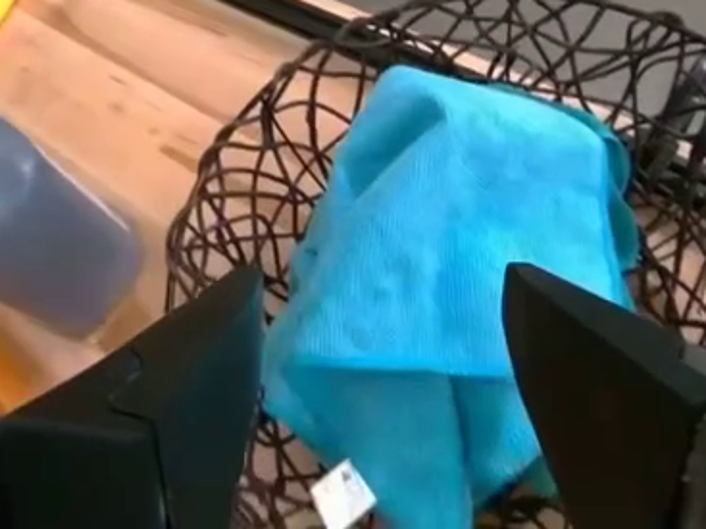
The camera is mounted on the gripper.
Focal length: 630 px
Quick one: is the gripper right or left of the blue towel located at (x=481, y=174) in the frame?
left
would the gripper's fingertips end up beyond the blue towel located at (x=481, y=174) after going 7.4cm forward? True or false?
false
